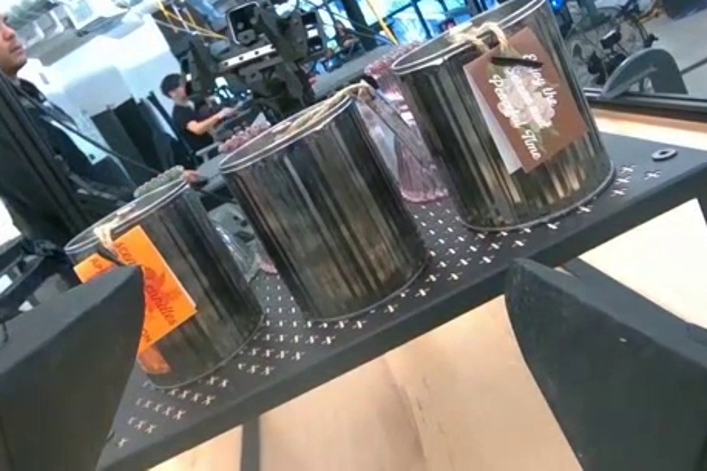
The side-to-side move that centers the gripper on the raised tray at 442,303 is 5.7 cm to the right.
The TCP, moving up or down in the tool frame to center on the raised tray at 442,303, needs to go 6.1 cm down.
The estimated depth of the raised tray at 442,303 from the camera is 21.1 cm.
